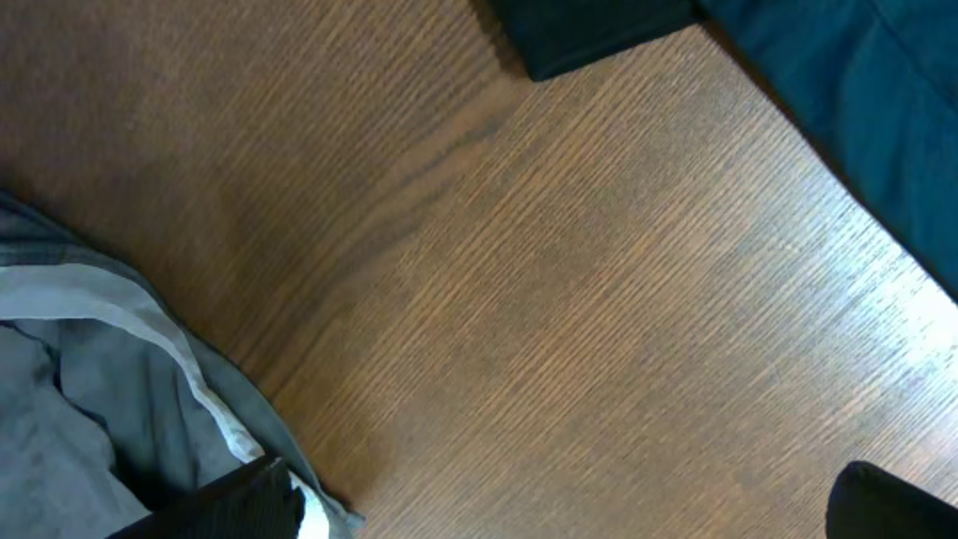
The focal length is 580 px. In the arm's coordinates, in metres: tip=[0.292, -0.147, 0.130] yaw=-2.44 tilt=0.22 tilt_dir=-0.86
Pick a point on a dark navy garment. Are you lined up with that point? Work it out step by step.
Dark navy garment: pixel (948, 64)
Going straight down, the gripper lands at: (564, 290)
Error right in the image ≈ 0.142 m
Error up in the image ≈ 0.088 m
Image right, in the arm's axes = (cos(yaw), sin(yaw)) = (cos(-2.44), sin(-2.44)) = (-0.764, -0.645)
Image up, in the arm's axes = (-sin(yaw), cos(yaw)) = (0.645, -0.764)
Move = error right · image right + error up · image up = 0.142 · (-0.764, -0.645) + 0.088 · (0.645, -0.764) = (-0.052, -0.159) m
Goal = tip + move = (0.292, -0.147) + (-0.052, -0.159) = (0.240, -0.306) m
Length of the move = √((-0.052)² + (-0.159)²) = 0.167 m
Lined up (within 0.02 m)? 0.167 ≥ 0.02, so no
